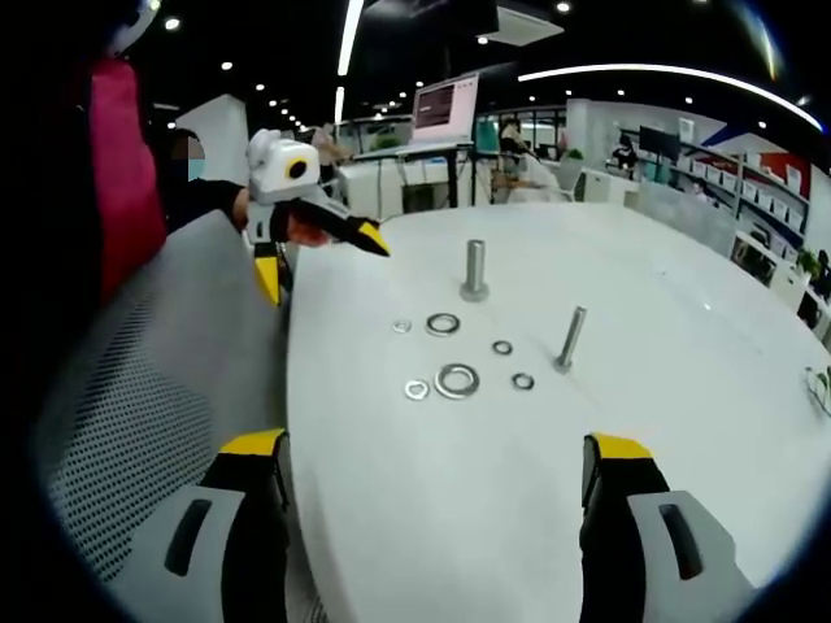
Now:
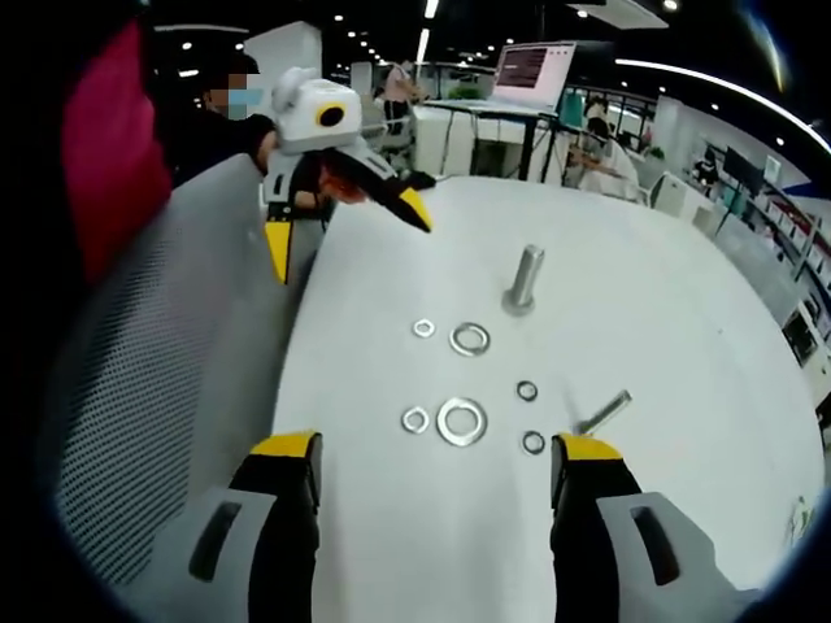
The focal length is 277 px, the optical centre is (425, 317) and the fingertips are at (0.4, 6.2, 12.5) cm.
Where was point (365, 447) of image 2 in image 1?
[378, 420]
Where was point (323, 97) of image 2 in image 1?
[290, 153]
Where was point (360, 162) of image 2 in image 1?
[322, 208]
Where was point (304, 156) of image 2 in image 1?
[276, 206]
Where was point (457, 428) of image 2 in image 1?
[454, 387]
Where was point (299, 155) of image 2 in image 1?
[272, 205]
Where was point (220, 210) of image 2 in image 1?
[208, 255]
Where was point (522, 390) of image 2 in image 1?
[498, 347]
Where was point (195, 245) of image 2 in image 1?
[195, 281]
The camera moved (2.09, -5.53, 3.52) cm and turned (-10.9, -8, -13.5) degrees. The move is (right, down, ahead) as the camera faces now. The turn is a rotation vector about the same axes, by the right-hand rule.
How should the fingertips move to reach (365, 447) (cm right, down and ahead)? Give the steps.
Match in image 1: (378, 420)
Lens distortion: small
Corrected for the turn = (378, 420) rotated by (10.9, 8, 13.5) degrees = (403, 354)
Shift in y = 354 - 447 = -93 px
Pixels from centre = 354 - 317 = 37 px
Depth = (focal length · move down - pixels from centre · move ahead) / shift = (277 · (-5.53) - 37 · 3.52) / (-93) = (-1531.81 - 130.24) / (-93) = -1662.05 / (-93) = 17.9 cm
Right of the camera ≈ -4.2 cm
Down from the camera ≈ 9.3 cm
Offset = (right, down, depth) - fingertips = (-4.2, 9.3, 17.9) - (0.4, 6.2, 12.5) = (-4.6, 3.1, 5.4) cm
Between the fingers? no
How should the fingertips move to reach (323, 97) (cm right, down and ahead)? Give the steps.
Match in image 1: (290, 153)
Lens distortion: noticeable, but triangulation still works here
Corrected for the turn = (290, 153) rotated by (10.9, 8, 13.5) degrees = (370, 56)
Shift in x = 370 - 323 = 47 px
Pixels from centre = 370 - 425 = -55 px
Depth = (focal length · move right - pixels from centre · move ahead) / shift = (277 · 2.09 - (-55) · 3.52) / 47 = (578.93 - (-193.6)) / 47 = 772.53 / 47 = 16.4 cm
Right of the camera ≈ -8.4 cm
Down from the camera ≈ -18.3 cm
Offset = (right, down, depth) - fingertips = (-8.4, -18.3, 16.4) - (0.4, 6.2, 12.5) = (-8.8, -24.5, 3.9) cm
Between the fingers? no
